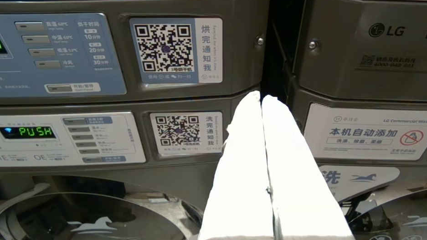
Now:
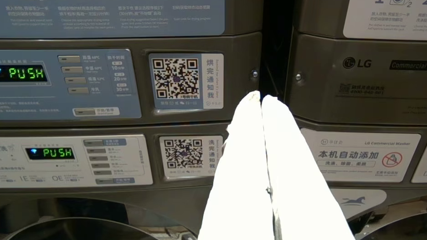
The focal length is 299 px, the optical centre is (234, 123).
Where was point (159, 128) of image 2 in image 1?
[149, 105]
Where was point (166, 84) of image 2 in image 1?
[153, 55]
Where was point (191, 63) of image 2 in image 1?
[183, 29]
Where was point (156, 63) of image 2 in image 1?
[140, 29]
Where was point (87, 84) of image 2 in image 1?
[57, 57]
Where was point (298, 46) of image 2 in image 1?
[314, 7]
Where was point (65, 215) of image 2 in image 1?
[57, 188]
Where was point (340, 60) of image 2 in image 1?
[366, 26]
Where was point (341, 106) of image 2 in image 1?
[361, 81]
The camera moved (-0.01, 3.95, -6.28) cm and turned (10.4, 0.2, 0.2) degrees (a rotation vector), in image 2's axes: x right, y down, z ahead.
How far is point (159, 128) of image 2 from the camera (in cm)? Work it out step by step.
In image 1: (149, 105)
Lens distortion: small
With the camera's turn undone = (149, 105) rotated by (-10.4, -0.2, -0.2) degrees = (147, 160)
Shift in y = 160 - 128 = 32 px
Pixels from centre = 160 - 123 = 37 px
Depth = (focal length × move down - pixels from centre × move ahead) / shift = (299 × 3.95 - 37 × (-6.28)) / 32 = (1181.05 - (-232.36)) / 32 = 1413.41 / 32 = 44.2 cm
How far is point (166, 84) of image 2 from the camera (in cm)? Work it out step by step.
In image 1: (153, 55)
Lens distortion: small
With the camera's turn undone = (153, 55) rotated by (-10.4, -0.2, -0.2) degrees = (154, 111)
Shift in y = 111 - 84 = 27 px
Pixels from centre = 111 - 123 = -12 px
Depth = (focal length × move down - pixels from centre × move ahead) / shift = (299 × 3.95 - (-12) × (-6.28)) / 27 = (1181.05 - 75.36) / 27 = 1105.69 / 27 = 41.0 cm
